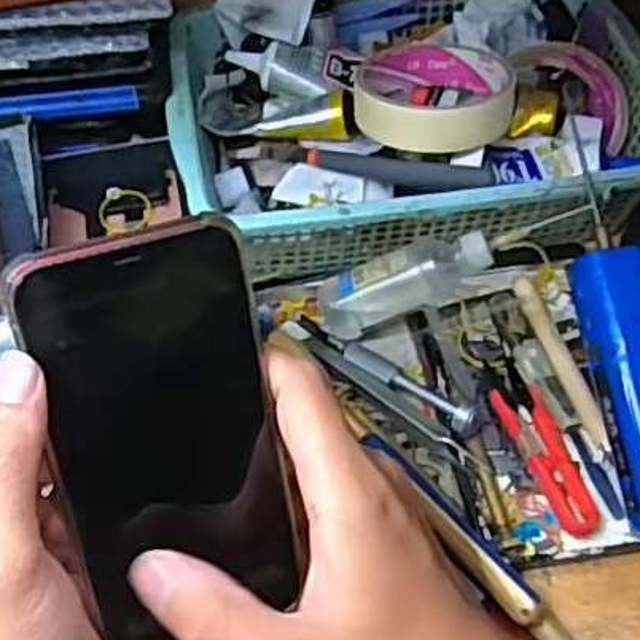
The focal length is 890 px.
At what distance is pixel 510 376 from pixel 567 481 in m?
0.06

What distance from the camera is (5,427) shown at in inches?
9.92

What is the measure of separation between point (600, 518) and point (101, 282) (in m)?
0.27

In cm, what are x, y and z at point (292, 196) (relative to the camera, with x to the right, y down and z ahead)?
(-1.6, -7.0, 50.8)

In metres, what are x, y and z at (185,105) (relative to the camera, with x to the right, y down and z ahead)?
(-0.074, -0.118, 0.494)

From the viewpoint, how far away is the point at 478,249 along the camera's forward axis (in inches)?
17.84

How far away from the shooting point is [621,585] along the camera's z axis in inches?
15.93

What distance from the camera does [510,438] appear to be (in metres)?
0.44

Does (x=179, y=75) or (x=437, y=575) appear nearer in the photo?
(x=437, y=575)

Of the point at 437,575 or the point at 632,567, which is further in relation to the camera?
the point at 632,567

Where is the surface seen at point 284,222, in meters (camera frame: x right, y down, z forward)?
(-0.018, -0.050, 0.456)

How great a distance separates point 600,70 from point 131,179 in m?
0.27

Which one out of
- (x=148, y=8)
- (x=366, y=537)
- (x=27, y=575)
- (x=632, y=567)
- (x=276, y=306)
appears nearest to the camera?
(x=27, y=575)

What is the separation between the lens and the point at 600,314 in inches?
16.64

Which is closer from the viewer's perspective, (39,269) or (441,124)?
(39,269)

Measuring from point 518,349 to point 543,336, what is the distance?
0.01 meters

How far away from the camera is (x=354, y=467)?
11.55 inches

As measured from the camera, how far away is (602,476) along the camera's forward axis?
1.423ft

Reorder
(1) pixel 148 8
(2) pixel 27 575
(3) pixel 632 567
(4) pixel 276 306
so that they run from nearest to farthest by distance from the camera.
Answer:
(2) pixel 27 575
(3) pixel 632 567
(1) pixel 148 8
(4) pixel 276 306

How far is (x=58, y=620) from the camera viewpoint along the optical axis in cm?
25.0

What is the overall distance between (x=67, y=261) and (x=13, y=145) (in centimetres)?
22.6

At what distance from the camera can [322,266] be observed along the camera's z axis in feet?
1.63

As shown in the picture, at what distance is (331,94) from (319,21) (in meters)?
0.06
